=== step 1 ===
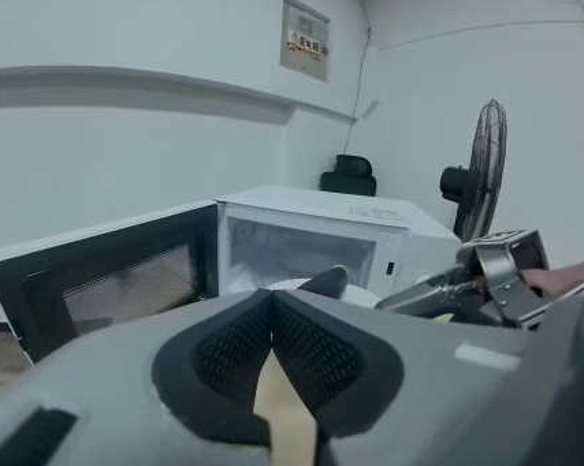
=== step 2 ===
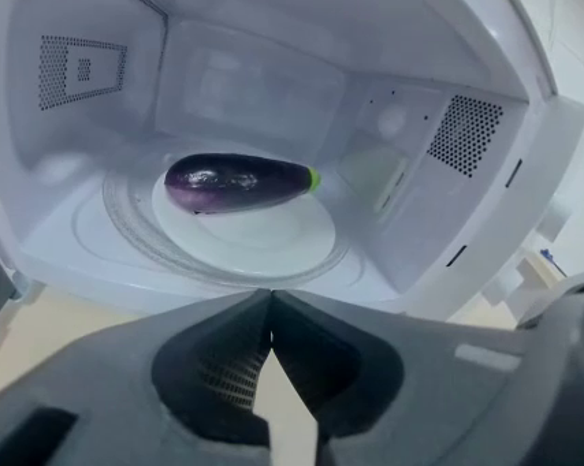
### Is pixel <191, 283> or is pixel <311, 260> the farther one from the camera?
pixel <311, 260>

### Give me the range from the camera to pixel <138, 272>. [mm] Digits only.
106

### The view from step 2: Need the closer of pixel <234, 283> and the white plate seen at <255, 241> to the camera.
pixel <234, 283>

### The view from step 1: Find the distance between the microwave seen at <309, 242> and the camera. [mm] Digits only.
659

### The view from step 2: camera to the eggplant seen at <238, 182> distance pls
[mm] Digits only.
143

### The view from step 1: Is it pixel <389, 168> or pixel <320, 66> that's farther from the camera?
pixel <389, 168>

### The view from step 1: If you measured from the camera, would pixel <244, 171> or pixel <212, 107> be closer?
pixel <212, 107>

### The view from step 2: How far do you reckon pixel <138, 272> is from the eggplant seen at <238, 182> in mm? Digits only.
90

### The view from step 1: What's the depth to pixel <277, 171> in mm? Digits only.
1393

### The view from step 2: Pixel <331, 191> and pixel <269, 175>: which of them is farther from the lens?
pixel <331, 191>

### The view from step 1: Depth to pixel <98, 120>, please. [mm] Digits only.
630

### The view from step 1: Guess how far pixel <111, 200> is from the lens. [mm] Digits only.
814

